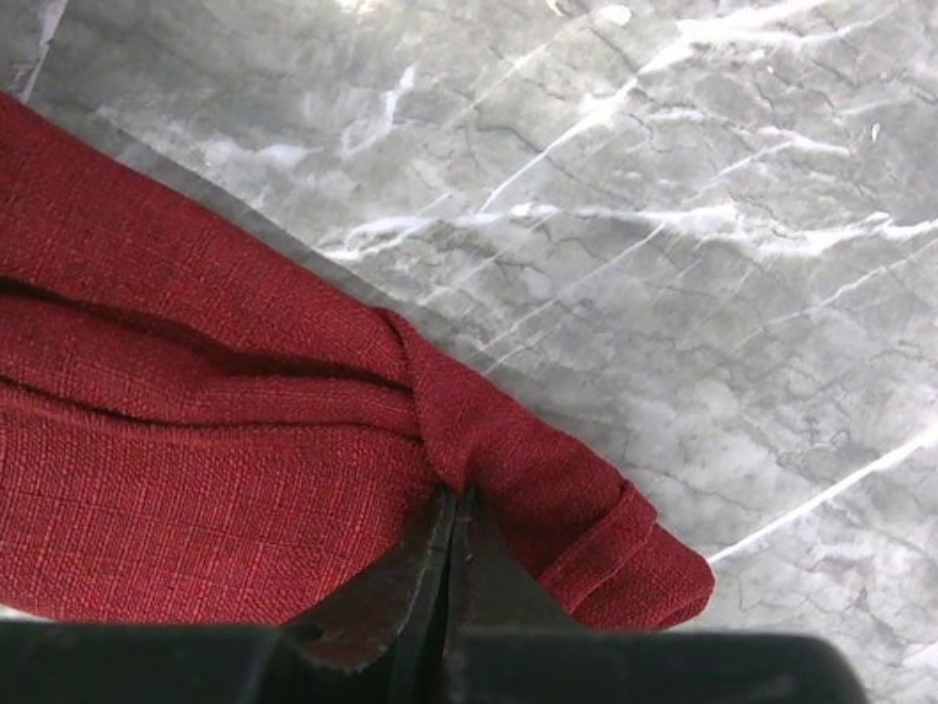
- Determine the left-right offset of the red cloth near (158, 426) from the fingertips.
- Left 55 mm
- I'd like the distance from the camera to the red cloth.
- Approximately 130 mm
